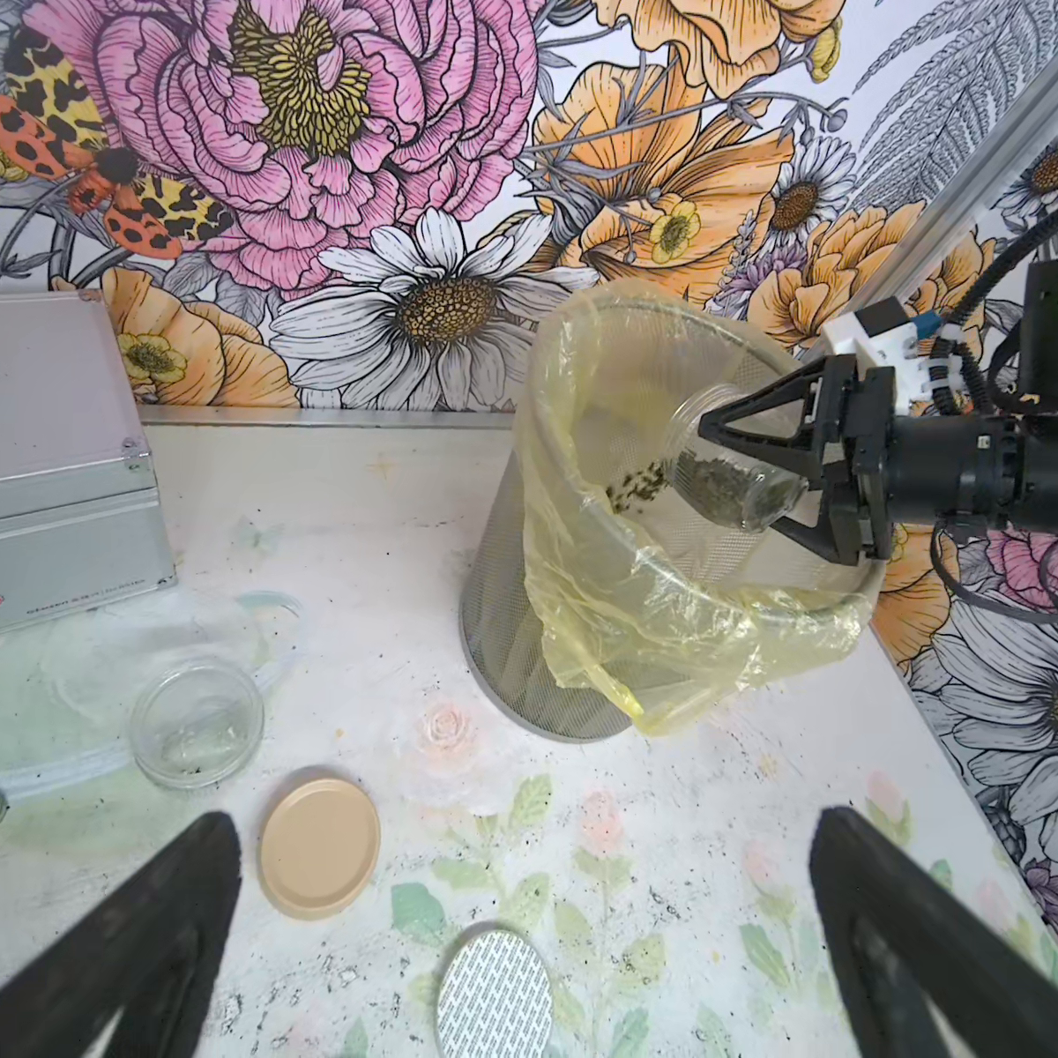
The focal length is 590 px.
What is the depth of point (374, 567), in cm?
56.3
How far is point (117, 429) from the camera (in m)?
0.38
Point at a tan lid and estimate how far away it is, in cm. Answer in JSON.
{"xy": [320, 839], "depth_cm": 41.8}
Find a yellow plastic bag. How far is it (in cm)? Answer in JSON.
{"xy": [685, 611], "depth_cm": 31.3}
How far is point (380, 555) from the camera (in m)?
0.57
